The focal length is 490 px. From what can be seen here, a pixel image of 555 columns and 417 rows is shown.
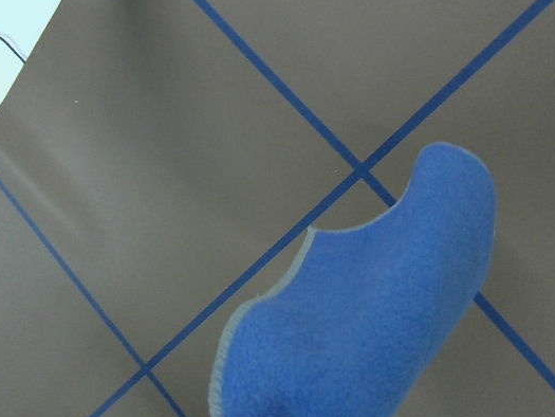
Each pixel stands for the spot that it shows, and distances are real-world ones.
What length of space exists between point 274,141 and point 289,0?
142 mm

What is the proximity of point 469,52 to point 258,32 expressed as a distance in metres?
0.209

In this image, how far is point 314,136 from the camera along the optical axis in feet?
1.651

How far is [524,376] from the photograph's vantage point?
469mm

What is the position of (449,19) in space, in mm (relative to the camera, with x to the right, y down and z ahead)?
(154, -169, 434)

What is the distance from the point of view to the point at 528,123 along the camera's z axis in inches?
16.79

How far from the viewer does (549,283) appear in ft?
1.459

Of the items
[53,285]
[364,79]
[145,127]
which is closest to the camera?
[364,79]

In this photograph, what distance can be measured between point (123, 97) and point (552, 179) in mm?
468

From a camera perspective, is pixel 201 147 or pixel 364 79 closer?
pixel 364 79

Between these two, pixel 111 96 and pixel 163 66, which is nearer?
pixel 163 66

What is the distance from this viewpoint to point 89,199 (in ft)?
2.092

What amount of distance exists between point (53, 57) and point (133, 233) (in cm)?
24.6

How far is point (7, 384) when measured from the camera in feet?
2.551

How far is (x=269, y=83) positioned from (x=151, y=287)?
11.83 inches

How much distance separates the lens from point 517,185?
439 mm

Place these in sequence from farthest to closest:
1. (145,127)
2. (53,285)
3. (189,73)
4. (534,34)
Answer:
(53,285) → (145,127) → (189,73) → (534,34)

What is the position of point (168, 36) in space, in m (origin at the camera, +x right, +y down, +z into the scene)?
(-0.123, -0.194, 0.546)

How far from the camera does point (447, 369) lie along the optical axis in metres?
0.497

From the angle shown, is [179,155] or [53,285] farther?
[53,285]

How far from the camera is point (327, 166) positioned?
0.505m

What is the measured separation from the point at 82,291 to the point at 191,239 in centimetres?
20.2

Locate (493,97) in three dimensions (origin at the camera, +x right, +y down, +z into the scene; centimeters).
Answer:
(19.1, -9.8, 43.3)
